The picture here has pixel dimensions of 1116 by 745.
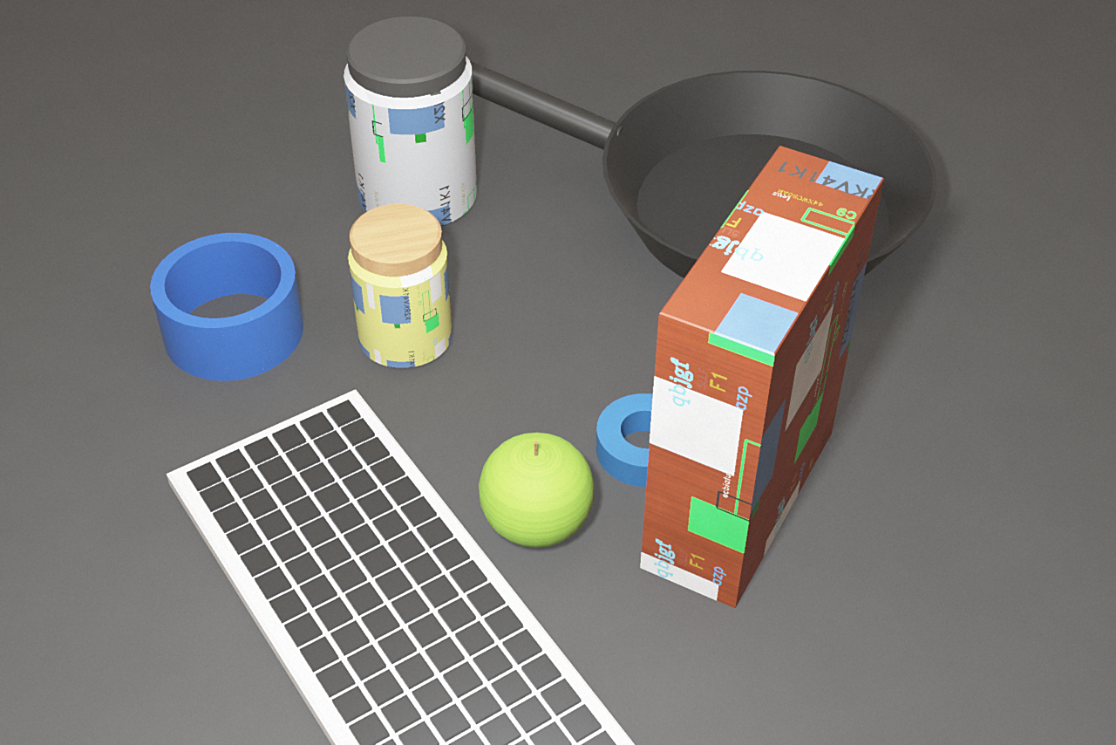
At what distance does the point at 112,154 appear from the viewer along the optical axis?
1.14 metres

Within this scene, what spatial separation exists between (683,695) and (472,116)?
1.475ft

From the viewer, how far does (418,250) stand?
2.992 feet

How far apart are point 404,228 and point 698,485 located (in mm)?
269

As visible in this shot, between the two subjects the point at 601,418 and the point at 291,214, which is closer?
the point at 601,418

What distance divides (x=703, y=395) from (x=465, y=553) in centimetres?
19.1

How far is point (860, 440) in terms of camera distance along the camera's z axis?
0.93m

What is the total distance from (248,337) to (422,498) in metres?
0.17

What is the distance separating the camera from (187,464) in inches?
35.41

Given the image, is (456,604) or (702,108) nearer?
(456,604)

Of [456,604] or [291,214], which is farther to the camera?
[291,214]

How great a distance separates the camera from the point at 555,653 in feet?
2.63

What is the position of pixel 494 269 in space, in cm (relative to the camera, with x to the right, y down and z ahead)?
(-4.5, -7.3, 104.6)

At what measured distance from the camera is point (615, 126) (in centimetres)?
109.1

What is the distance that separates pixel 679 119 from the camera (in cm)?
113.6

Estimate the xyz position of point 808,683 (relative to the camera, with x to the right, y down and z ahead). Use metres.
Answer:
(0.138, 0.171, 0.807)

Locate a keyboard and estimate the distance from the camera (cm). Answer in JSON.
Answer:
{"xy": [381, 591], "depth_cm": 83.2}

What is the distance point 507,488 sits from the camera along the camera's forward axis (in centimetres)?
83.4
